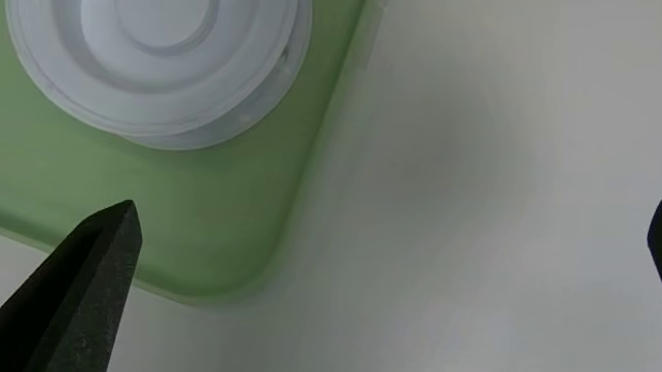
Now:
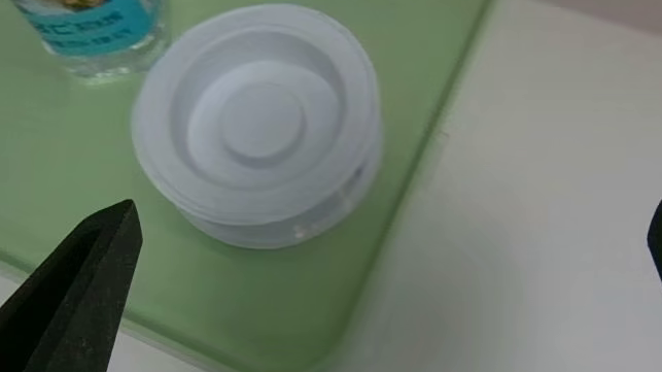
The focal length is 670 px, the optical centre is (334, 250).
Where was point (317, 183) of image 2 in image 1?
[234, 79]
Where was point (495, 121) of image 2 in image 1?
out of view
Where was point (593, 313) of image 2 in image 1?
[551, 197]
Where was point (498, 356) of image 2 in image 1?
[450, 250]
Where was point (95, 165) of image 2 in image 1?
out of view
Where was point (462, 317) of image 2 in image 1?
[410, 211]
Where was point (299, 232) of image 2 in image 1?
[223, 128]
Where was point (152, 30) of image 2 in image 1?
out of view
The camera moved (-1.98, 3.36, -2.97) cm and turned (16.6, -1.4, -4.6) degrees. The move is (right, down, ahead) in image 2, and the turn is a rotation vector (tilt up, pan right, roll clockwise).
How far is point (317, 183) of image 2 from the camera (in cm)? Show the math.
Same point in image 1: (234, 79)
Lens distortion: small
Without the rotation = (234, 79) rotated by (-16.6, 1.4, 4.6) degrees = (260, 270)
Shift in y = 270 - 183 = 87 px
Pixels from centre = 270 - 250 = 20 px
Depth = (focal length × move down - pixels from centre × move ahead) / shift = (670 × 3.36 - 20 × (-2.97)) / 87 = (2251.2 - (-59.4)) / 87 = 2310.6 / 87 = 26.6 cm
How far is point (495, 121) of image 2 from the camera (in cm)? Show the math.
Same point in image 1: out of view, so can't triangulate
Depth by eye ≈ 31.0 cm
